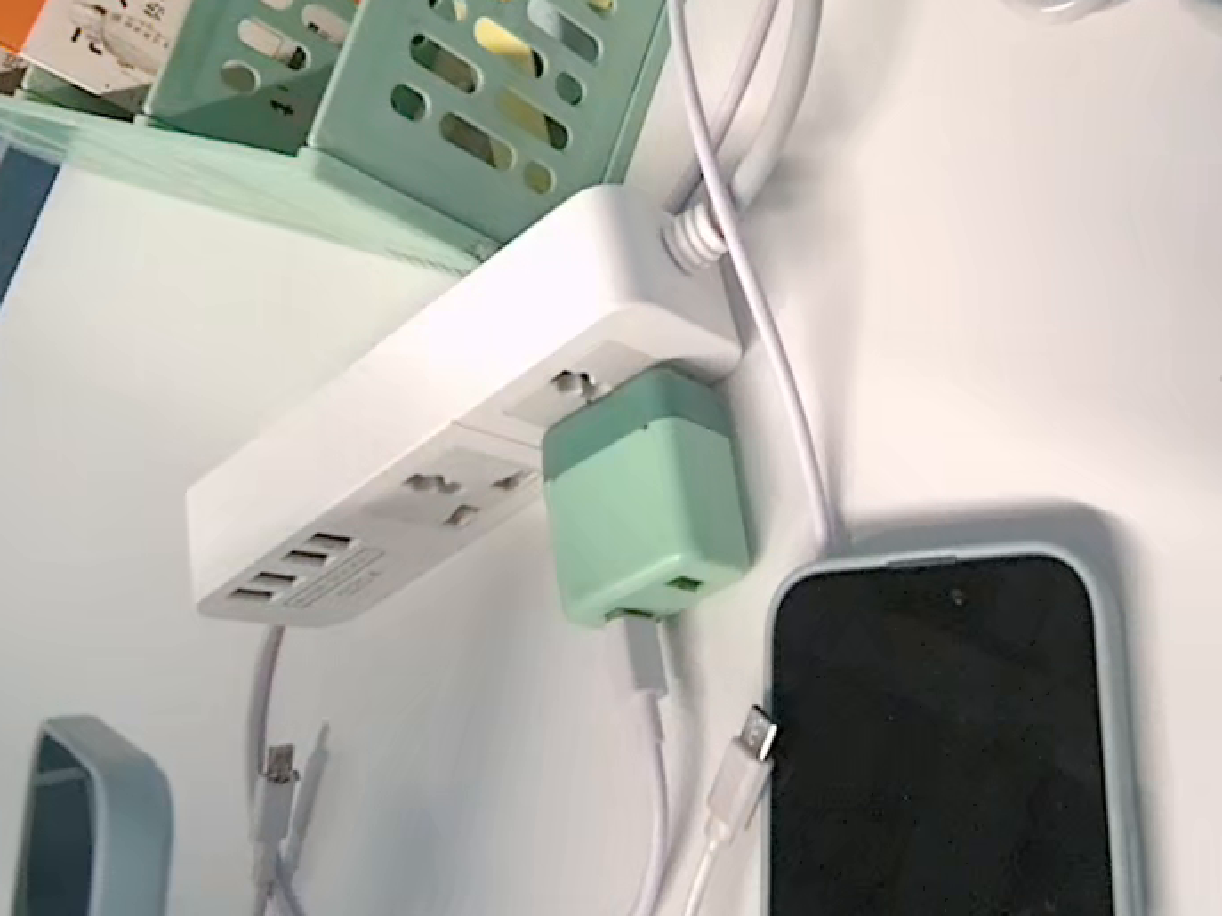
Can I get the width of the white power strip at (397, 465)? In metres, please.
It measures about 0.054m.
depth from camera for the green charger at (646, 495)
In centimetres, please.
That's 25.8cm.
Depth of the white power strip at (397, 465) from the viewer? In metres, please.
0.285m from the camera.
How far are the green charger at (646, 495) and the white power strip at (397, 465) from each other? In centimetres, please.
Approximately 6.8cm.
